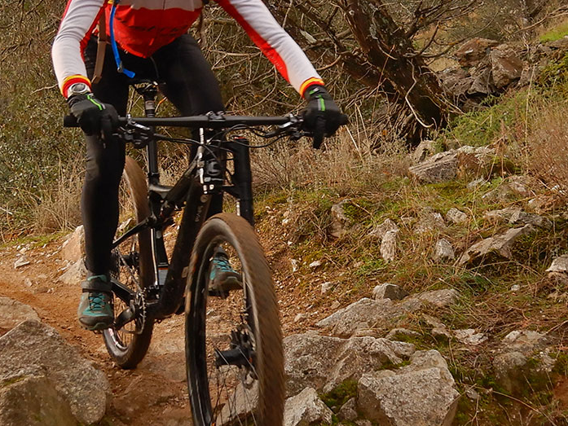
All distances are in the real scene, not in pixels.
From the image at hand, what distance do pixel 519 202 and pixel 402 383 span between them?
6.89 ft

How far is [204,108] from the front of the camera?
378 cm

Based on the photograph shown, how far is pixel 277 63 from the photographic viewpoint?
3.64m

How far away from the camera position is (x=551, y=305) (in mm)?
3875

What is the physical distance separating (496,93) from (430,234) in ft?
12.8

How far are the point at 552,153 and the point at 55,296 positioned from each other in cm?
400

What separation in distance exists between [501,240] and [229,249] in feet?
6.73

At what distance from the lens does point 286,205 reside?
6554 millimetres

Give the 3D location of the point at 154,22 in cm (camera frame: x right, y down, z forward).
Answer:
(-64, -94, 383)

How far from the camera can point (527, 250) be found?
4445mm

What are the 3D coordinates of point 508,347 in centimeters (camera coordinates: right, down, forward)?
(106, 64, 358)

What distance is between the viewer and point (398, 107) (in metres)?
8.12

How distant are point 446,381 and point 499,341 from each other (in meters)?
0.48

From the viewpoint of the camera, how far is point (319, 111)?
3115 mm

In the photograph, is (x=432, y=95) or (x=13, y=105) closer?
(x=432, y=95)

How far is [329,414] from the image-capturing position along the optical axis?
3397 millimetres

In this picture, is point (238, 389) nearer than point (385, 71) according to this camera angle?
Yes

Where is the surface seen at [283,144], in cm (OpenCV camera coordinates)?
(-1, -64, 733)

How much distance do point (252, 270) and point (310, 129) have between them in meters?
0.66

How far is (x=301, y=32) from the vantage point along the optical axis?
26.1ft

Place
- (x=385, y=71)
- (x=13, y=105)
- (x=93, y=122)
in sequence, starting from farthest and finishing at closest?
(x=13, y=105), (x=385, y=71), (x=93, y=122)

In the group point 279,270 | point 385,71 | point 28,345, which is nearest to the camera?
point 28,345

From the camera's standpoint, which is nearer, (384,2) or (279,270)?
(279,270)
